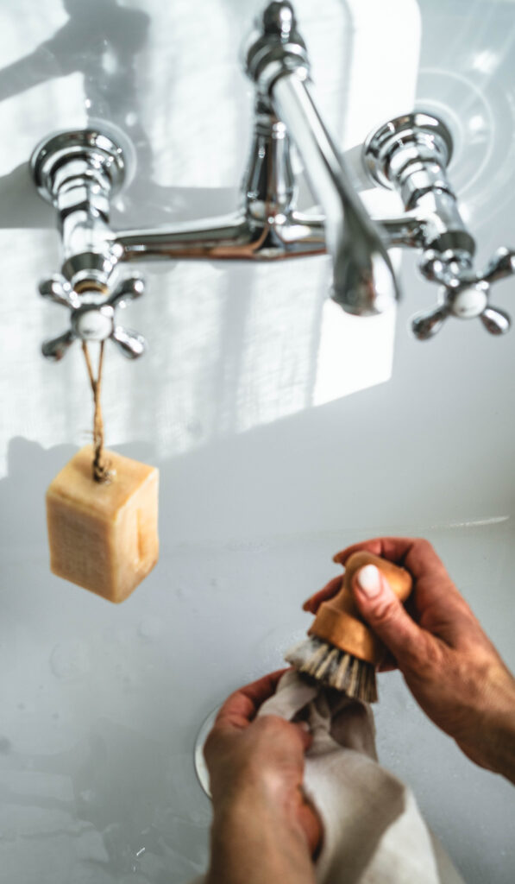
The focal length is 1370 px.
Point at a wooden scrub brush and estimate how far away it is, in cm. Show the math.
Pixel: (347, 634)
Edge pixels: (328, 685), (379, 557)
Size in pixels = sqrt((379 - 328)**2 + (685 - 557)**2) = 138 px
Physical size ~ 8.9 cm
Depth = focal length * physical size / size in pixels = 1370 * 8.9 / 138 = 88.4 cm
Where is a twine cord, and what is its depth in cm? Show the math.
Pixel: (98, 418)
Edge pixels: (84, 340), (103, 482)
Size in pixels = sqrt((103 - 84)**2 + (482 - 340)**2) = 143 px
Physical size ~ 9.0 cm
Depth = focal length * physical size / size in pixels = 1370 * 9.0 / 143 = 86.2 cm
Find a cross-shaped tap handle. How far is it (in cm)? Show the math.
Pixel: (93, 315)
Edge pixels: (40, 293), (142, 336)
Size in pixels = sqrt((142 - 40)**2 + (336 - 293)**2) = 111 px
Physical size ~ 6.5 cm
Depth = focal length * physical size / size in pixels = 1370 * 6.5 / 111 = 80.2 cm
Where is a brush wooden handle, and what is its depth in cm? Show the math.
Pixel: (347, 614)
Edge pixels: (337, 647), (385, 558)
Size in pixels = sqrt((385 - 337)**2 + (647 - 558)**2) = 101 px
Physical size ~ 6.5 cm
Depth = focal length * physical size / size in pixels = 1370 * 6.5 / 101 = 88.2 cm
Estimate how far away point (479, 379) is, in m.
1.10
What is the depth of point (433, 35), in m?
0.92
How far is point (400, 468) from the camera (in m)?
1.15
